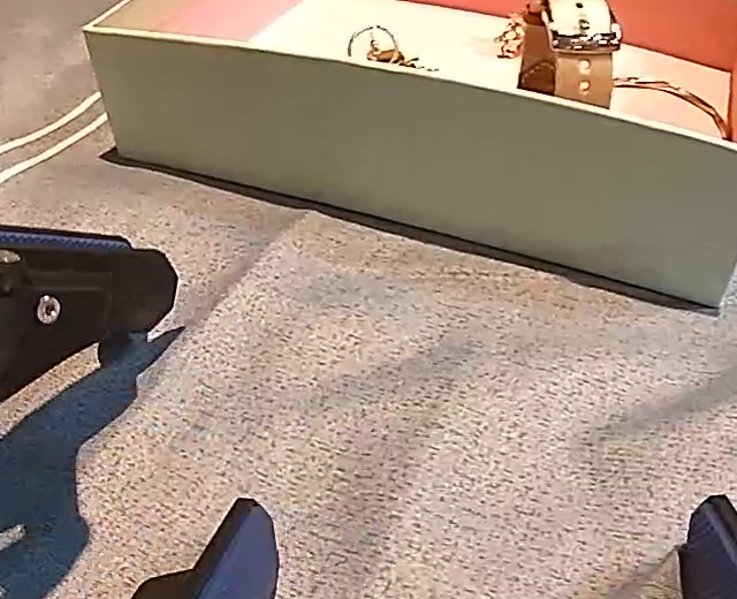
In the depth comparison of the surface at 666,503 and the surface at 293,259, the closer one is the surface at 666,503.
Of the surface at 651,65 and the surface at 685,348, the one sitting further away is the surface at 651,65.
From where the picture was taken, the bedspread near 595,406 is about 14.4 cm away.
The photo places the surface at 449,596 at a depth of 11.8 cm.
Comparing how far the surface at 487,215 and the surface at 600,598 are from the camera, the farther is the surface at 487,215.
